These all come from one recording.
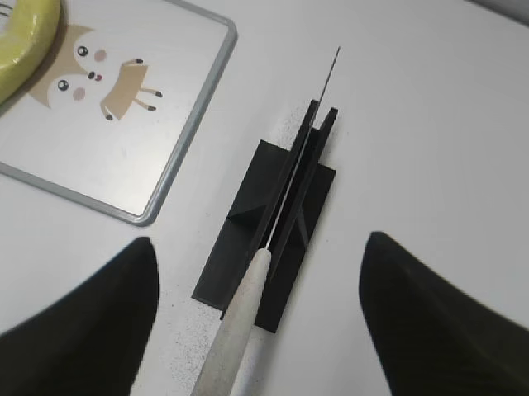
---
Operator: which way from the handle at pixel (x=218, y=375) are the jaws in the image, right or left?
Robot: Right.
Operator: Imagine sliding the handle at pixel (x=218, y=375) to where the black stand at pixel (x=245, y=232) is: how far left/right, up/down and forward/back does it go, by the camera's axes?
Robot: 6 millimeters to the right, 52 millimeters up and 156 millimeters forward.
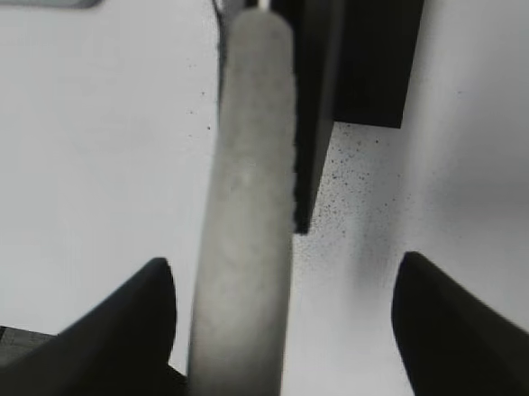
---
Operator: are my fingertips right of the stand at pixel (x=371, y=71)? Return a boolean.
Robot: False
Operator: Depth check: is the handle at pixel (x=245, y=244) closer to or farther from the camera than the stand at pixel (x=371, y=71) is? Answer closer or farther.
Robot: Closer.
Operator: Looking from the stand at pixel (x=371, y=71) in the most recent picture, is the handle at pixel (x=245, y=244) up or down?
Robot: Down.
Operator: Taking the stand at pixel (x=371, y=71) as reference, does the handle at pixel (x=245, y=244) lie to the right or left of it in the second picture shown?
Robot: Left.
